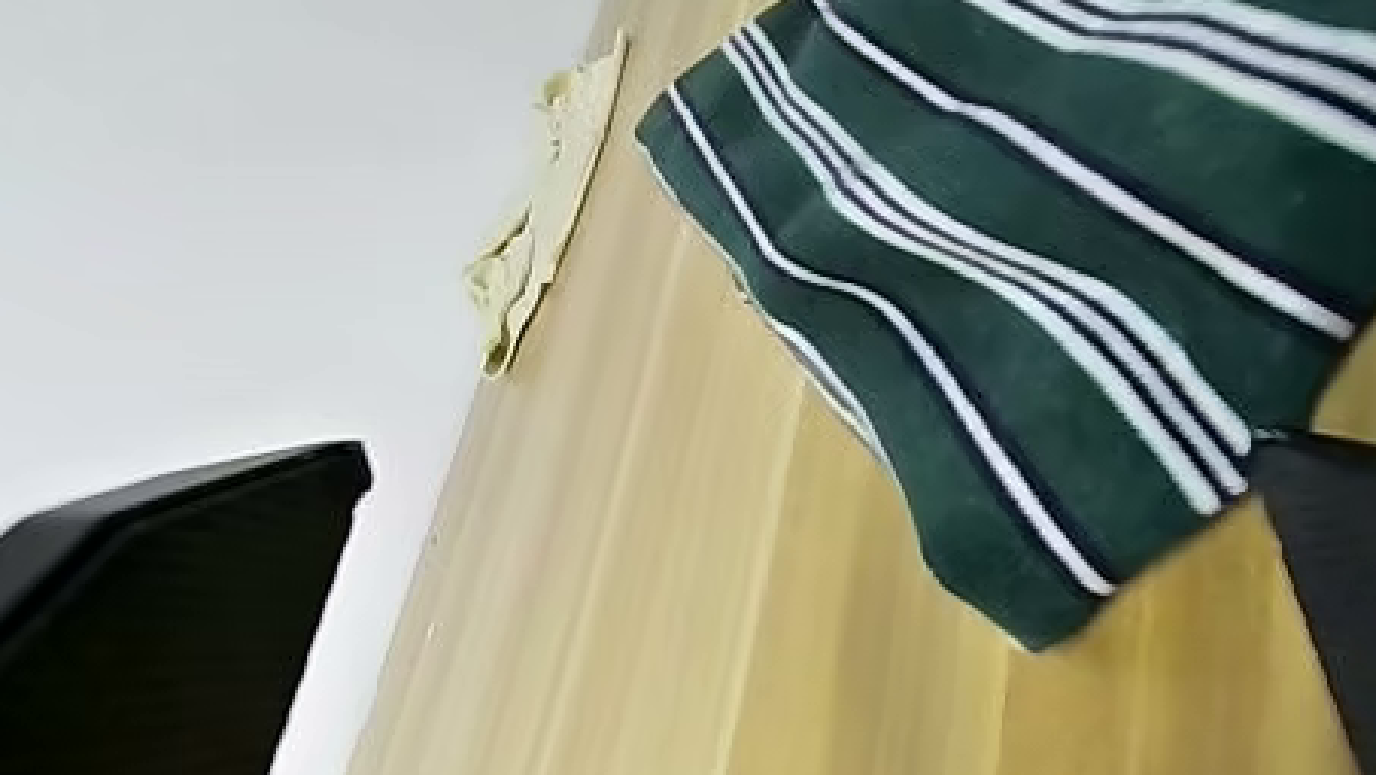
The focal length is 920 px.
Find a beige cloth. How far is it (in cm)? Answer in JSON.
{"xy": [511, 275], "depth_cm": 58.6}
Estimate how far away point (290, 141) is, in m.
0.61
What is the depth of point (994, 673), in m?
0.13
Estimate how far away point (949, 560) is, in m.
0.14
